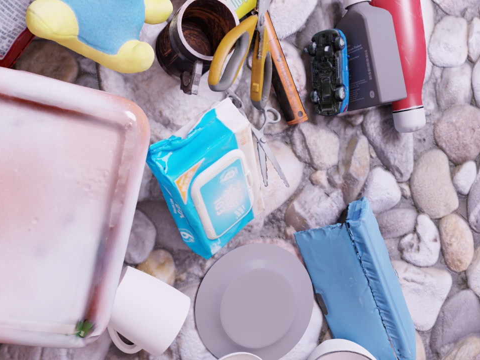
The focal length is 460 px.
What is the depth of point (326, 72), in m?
0.63
